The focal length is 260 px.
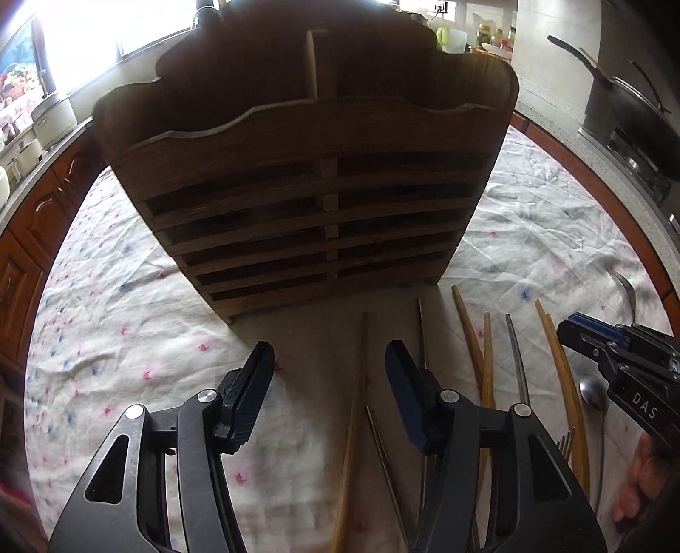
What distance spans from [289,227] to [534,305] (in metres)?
0.179

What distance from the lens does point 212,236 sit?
95mm

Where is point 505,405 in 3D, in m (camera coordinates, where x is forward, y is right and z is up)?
(0.113, 0.103, -0.073)

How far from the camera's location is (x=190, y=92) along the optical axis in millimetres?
84

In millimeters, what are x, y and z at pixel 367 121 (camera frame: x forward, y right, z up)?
(69, 12, 48)

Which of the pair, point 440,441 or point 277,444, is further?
point 277,444

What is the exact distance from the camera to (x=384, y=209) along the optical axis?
102 millimetres

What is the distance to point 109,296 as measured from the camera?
16.5 cm

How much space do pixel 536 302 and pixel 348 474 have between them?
0.171 metres

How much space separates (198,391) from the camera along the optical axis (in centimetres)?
12.6

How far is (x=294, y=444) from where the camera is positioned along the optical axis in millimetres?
111

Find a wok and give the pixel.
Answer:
[628,115]

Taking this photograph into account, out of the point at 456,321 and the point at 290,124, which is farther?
the point at 456,321

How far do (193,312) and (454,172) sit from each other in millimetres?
167

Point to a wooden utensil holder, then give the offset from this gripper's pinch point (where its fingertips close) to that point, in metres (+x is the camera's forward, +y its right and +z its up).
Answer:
(315, 179), offset (-0.046, -0.004, 0.069)

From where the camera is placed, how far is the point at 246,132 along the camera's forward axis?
0.213 feet

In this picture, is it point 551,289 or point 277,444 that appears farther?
point 551,289

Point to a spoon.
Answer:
[592, 391]

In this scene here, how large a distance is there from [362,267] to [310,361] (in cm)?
5.7

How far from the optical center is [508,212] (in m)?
0.203
